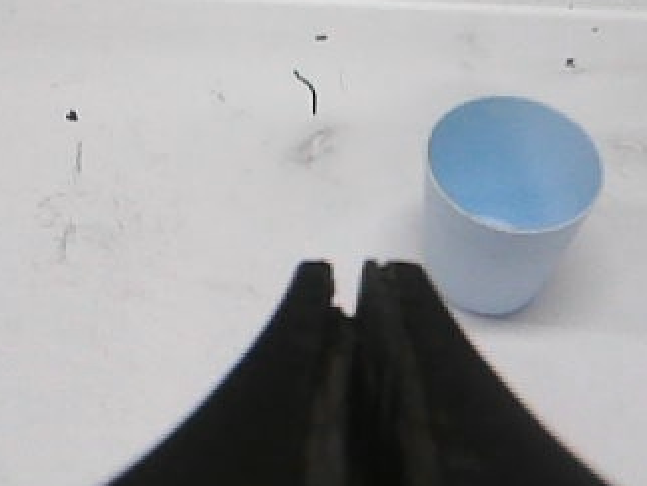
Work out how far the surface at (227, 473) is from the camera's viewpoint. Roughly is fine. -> Approximately 8 centimeters
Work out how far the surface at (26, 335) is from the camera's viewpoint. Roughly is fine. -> Approximately 44 centimeters
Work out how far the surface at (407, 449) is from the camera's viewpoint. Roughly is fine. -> Approximately 9 centimeters
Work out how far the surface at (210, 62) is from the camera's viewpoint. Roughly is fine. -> Approximately 54 centimeters
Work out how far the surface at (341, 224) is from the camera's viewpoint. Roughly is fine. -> Approximately 49 centimeters
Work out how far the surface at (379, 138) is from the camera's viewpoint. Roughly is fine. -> Approximately 52 centimeters
